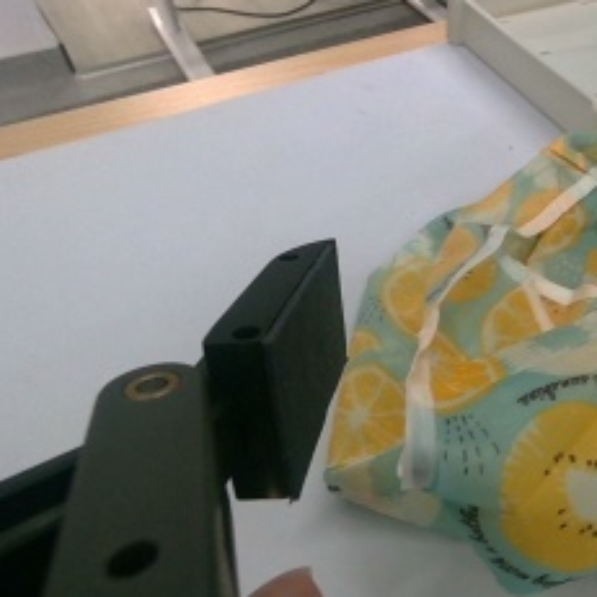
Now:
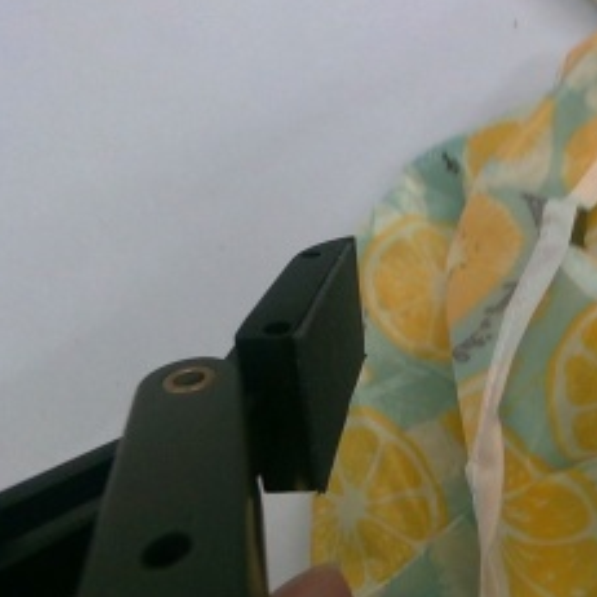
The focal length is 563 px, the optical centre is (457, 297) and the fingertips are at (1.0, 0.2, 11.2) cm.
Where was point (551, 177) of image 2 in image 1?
[506, 222]
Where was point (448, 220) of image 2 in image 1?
[437, 249]
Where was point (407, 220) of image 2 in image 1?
[417, 259]
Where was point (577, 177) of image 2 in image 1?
[523, 222]
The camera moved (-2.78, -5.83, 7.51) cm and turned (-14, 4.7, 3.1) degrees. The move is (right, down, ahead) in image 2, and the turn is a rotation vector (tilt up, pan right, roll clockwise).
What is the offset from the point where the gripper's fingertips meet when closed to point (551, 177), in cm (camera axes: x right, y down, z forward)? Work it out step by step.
Match in image 1: (506, 222)
Lens distortion: small
Corrected for the turn = (506, 222) rotated by (14, -4.7, -3.1) degrees = (453, 73)
Parallax in y = 73 − 177 = -104 px
Pixels from centre = 73 − 297 = -224 px
Depth = (focal length × move down − pixels from centre × move ahead) / parallax = (563 × (-5.83) − (-224) × 7.51) / (-104) = (-3282.29 − (-1682.24)) / (-104) = -1600.05 / (-104) = 15.4 cm
Right of the camera = (x − centre x) × depth / focal length = (551 − 457) × 15.4 / 563 = 2.6 cm
Down from the camera = (y − centre y) × depth / focal length = (177 − 297) × 15.4 / 563 = -3.3 cm
Offset = (right, down, depth) − fingertips = (2.6, -3.3, 15.4) − (1.0, 0.2, 11.2) = (1.6, -3.5, 4.2) cm
Would closing now pinch that exact spot? no
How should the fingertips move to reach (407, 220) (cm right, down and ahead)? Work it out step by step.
Match in image 1: (417, 259)
Lens distortion: small
Corrected for the turn = (417, 259) rotated by (14, -4.7, -3.1) degrees = (361, 118)
Parallax in y = 118 − 220 = -102 px
Pixels from centre = 118 − 297 = -179 px
Depth = (focal length × move down − pixels from centre × move ahead) / parallax = (563 × (-5.83) − (-179) × 7.51) / (-102) = (-3282.29 − (-1344.29)) / (-102) = -1938 / (-102) = 19.0 cm
Right of the camera = (x − centre x) × depth / focal length = (407 − 457) × 19.0 / 563 = -1.7 cm
Down from the camera = (y − centre y) × depth / focal length = (220 − 297) × 19.0 / 563 = -2.6 cm
Offset = (right, down, depth) − fingertips = (-1.7, -2.6, 19.0) − (1.0, 0.2, 11.2) = (-2.7, -2.8, 7.8) cm
Would closing now pinch that exact spot? no
